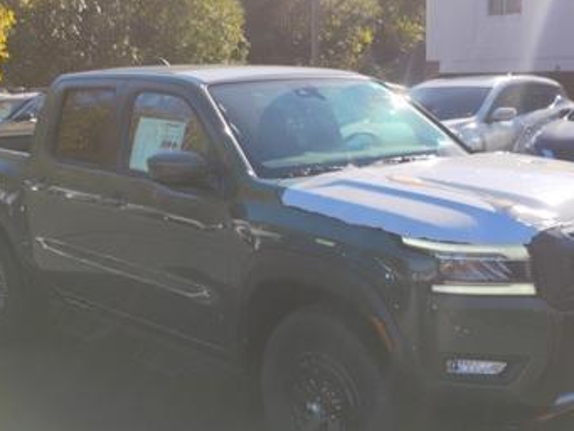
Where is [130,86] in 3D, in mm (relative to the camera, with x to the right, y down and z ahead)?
(-841, -692, 4854)

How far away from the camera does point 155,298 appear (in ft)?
14.8

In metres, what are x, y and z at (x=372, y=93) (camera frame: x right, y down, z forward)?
(0.48, -0.68, 5.00)

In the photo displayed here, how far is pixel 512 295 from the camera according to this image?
3.32 meters

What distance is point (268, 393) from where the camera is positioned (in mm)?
3962

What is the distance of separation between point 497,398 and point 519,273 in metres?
0.47

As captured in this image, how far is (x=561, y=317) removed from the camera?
3.32 metres

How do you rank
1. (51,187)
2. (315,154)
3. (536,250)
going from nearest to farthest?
(536,250)
(315,154)
(51,187)

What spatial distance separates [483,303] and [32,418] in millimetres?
2693

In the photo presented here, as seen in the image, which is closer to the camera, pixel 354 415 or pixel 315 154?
pixel 354 415

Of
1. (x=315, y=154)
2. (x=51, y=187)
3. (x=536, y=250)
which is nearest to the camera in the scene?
(x=536, y=250)

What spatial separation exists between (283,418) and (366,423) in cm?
49

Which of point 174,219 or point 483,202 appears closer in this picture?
point 483,202

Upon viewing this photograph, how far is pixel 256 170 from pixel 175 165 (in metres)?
0.37

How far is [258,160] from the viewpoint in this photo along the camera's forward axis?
4.13m

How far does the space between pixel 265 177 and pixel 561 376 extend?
1.53 metres

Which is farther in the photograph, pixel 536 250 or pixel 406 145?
pixel 406 145

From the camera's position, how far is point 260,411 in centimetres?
481

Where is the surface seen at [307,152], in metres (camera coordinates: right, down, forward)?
(0.10, -0.30, 4.30)

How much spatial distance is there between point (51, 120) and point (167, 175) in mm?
1743

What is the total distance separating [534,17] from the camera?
881 inches

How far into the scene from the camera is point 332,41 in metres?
38.5

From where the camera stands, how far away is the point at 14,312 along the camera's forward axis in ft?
19.3
